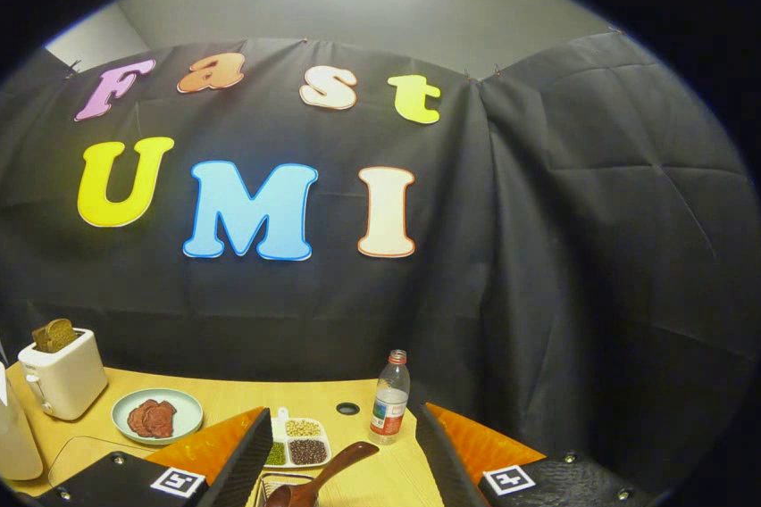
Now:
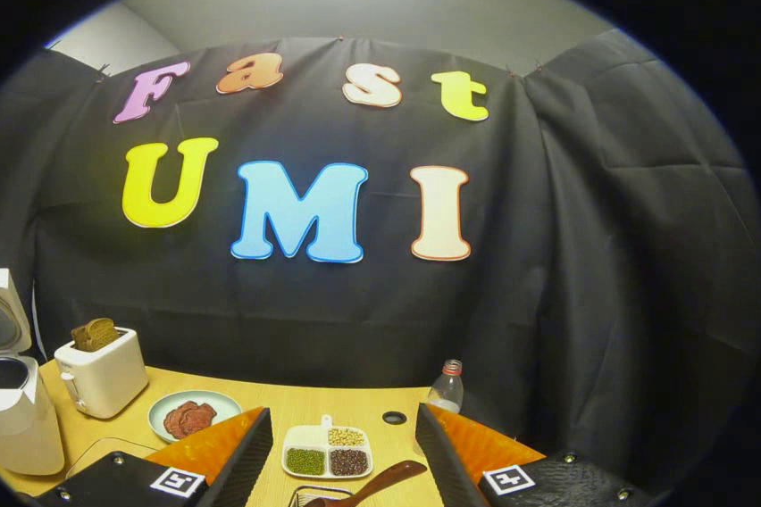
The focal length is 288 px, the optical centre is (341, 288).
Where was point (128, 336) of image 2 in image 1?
[85, 336]
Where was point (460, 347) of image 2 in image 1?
[406, 339]
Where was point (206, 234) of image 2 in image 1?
[159, 233]
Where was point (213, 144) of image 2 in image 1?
[169, 143]
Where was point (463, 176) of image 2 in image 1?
[409, 176]
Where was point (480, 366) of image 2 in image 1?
[426, 356]
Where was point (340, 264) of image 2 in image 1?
[289, 262]
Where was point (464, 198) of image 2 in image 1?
[410, 198]
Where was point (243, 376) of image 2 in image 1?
[199, 373]
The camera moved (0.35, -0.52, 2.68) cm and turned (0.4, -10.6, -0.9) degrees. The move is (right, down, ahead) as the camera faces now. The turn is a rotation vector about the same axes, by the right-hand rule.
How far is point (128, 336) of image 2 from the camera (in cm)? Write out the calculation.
In image 1: (85, 336)
Lens distortion: too large to triangulate
Depth: about 49.6 cm
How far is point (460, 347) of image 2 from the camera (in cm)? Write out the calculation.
In image 1: (406, 339)
Lens distortion: too large to triangulate
Depth: about 75.0 cm
